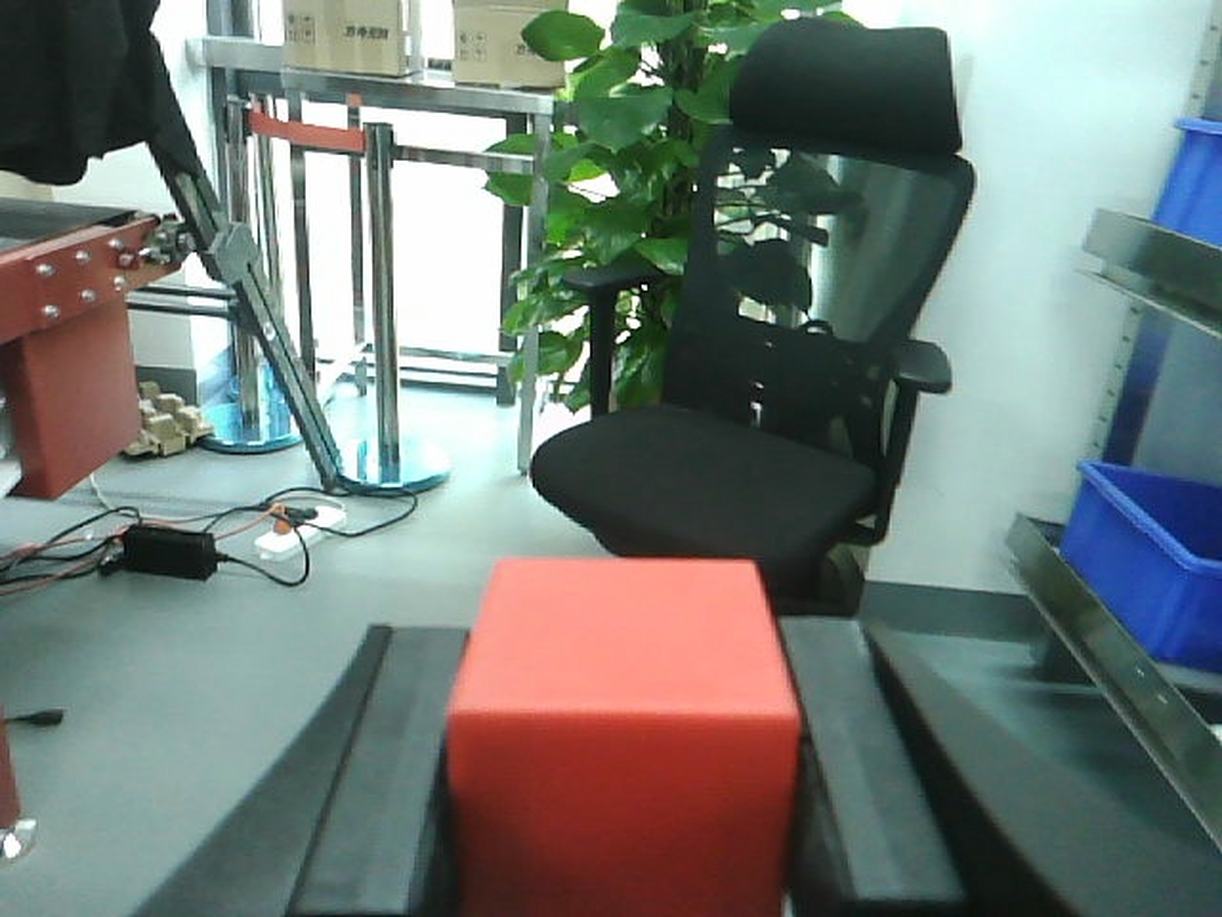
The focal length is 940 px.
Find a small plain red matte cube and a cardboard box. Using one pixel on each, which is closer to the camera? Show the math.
Small plain red matte cube: at (621, 740), depth ≈ 8.4 cm
Cardboard box: at (350, 37), depth ≈ 214.7 cm
Comparison: 8.4 < 214.7
Closer: small plain red matte cube
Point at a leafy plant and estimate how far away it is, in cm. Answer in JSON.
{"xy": [646, 96], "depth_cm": 193.9}
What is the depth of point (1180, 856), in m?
0.074
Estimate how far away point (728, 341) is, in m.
1.767
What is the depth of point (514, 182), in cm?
237.5
